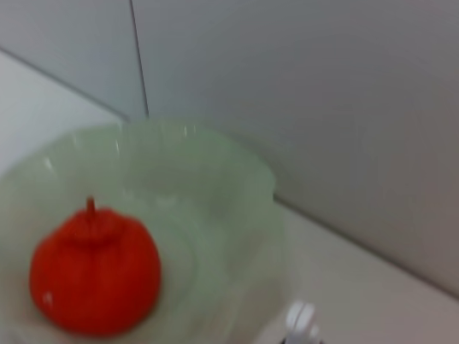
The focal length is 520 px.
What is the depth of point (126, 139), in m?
0.45
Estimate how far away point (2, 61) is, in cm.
66.4
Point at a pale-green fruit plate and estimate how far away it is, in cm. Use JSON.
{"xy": [241, 191], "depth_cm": 39.8}
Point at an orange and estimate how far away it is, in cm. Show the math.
Location: (96, 276)
Edges: (48, 319), (146, 231)
Apparent size = √((146 − 48)² + (319 − 231)²) = 132 px
Real size ≈ 8.2 cm
Depth = focal length × real size / apparent size = 520 × 8.2 / 132 = 32.3 cm
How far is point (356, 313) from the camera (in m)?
0.35
